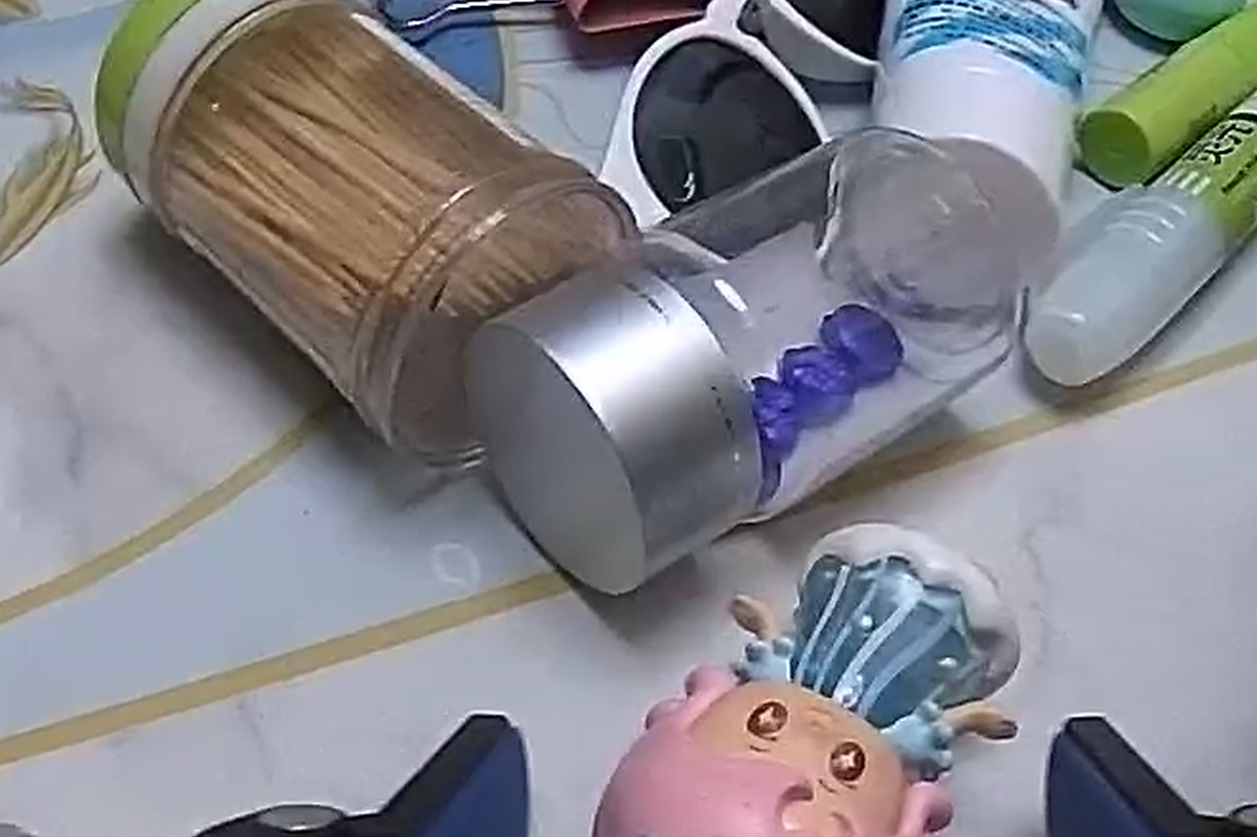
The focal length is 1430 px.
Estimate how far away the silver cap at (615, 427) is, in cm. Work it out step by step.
Actual size ≈ 3.6 cm
Endpoints: (536, 299), (690, 549)
Apparent size = √((690 - 536)² + (549 - 299)²) = 294 px
Depth = focal length · actual size / apparent size = 1430 · 3.6 / 294 = 17.5 cm
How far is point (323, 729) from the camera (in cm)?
17.2
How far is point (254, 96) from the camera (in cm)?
18.8
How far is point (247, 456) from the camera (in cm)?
19.7
